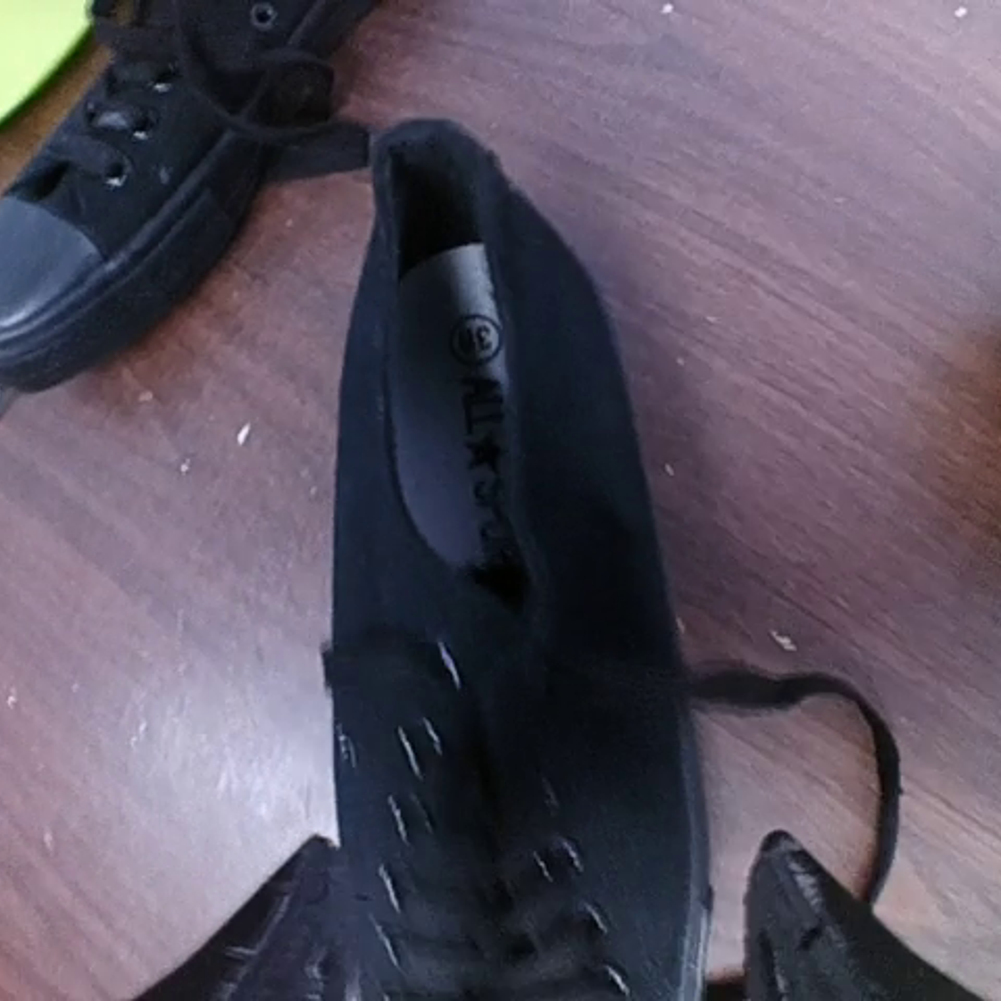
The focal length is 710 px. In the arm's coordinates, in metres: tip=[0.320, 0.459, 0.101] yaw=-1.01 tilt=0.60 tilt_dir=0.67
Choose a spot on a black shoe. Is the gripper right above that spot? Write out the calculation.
Black shoe: pixel (518, 787)
Where the gripper would land: (558, 821)
Gap right in the image ≈ -0.007 m
Gap up in the image ≈ 0.008 m
Image right, in the arm's axes = (cos(yaw), sin(yaw)) = (cos(-1.01), sin(-1.01)) = (0.532, -0.847)
Image up, in the arm's axes = (-sin(yaw), cos(yaw)) = (0.847, 0.532)
Move = gap right × image right + gap up × image up = -0.007 × (0.532, -0.847) + 0.008 × (0.847, 0.532) = (0.003, 0.010) m
Target = tip + move = (0.320, 0.459) + (0.003, 0.010) = (0.323, 0.469) m
Length of the move = √(0.003² + 0.010²) = 0.010 m
Lined up (within 0.02 m)? 0.010 < 0.02, so yes
